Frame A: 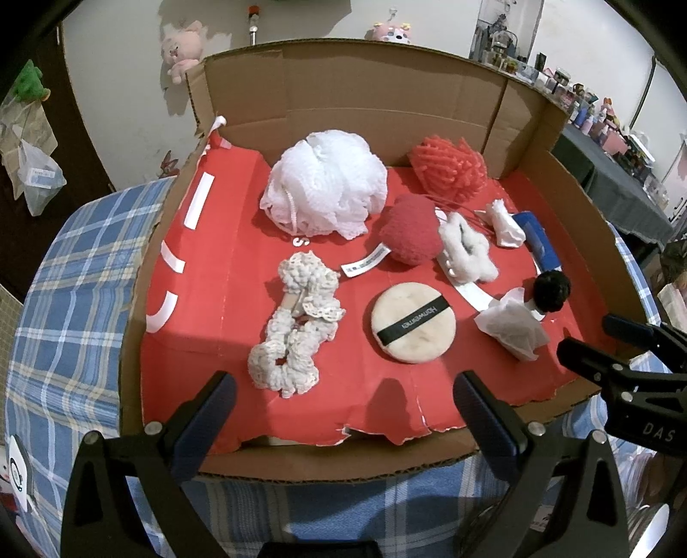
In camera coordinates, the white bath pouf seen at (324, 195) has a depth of sixteen centimetres.
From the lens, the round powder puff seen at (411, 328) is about fifteen centimetres away.
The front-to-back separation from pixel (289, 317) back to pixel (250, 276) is three centimetres.
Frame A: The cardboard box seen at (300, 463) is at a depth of ten centimetres.
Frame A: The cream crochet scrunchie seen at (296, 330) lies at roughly fourteen centimetres from the camera.
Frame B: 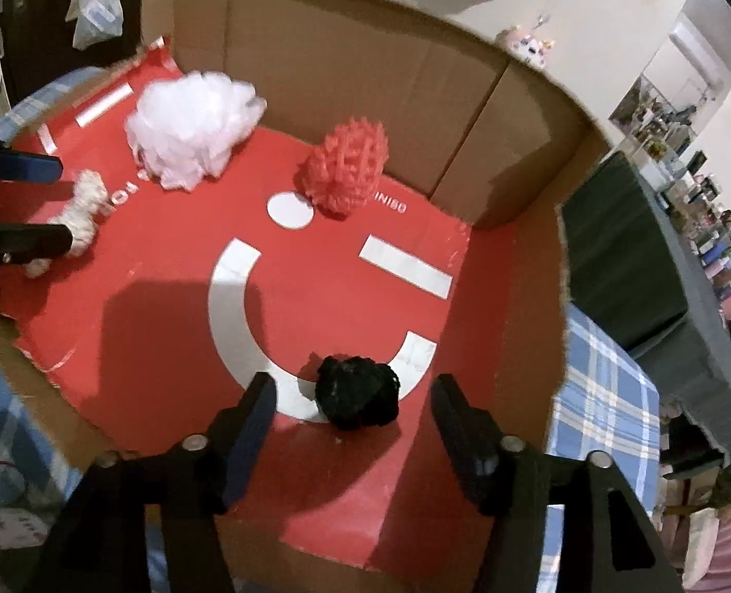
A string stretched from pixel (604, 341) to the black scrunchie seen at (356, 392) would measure twenty-seven centimetres.
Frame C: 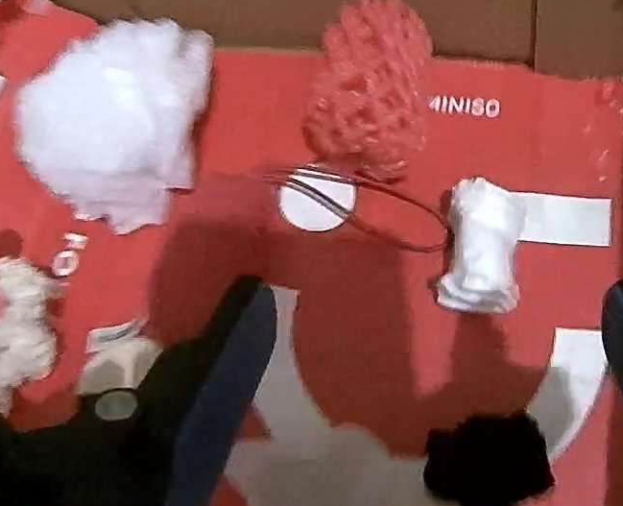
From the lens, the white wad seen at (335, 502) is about nineteen centimetres away.
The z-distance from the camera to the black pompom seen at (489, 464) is sixteen centimetres.
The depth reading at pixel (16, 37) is thirty centimetres.
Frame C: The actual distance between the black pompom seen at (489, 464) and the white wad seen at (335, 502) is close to five centimetres.
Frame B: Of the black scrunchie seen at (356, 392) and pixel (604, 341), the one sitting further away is pixel (604, 341).
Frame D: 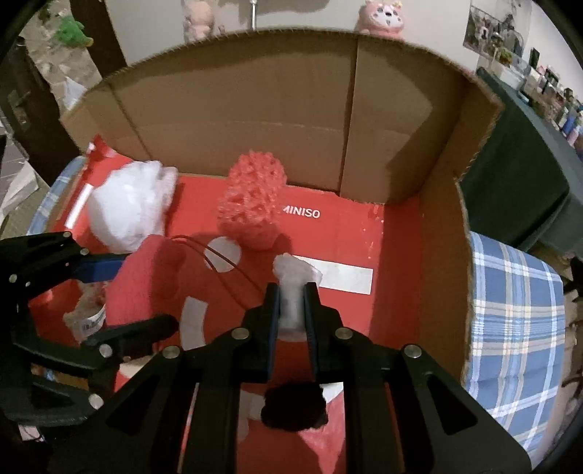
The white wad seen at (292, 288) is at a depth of twelve centimetres.
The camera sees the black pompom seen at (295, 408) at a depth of ten centimetres.
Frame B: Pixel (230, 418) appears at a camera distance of eight centimetres.
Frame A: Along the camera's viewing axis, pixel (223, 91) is sixteen centimetres out.
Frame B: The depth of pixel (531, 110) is sixteen centimetres.
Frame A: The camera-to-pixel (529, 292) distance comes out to nineteen centimetres.
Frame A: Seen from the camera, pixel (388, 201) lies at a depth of twenty-three centimetres.
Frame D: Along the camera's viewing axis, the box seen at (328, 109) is thirteen centimetres out.
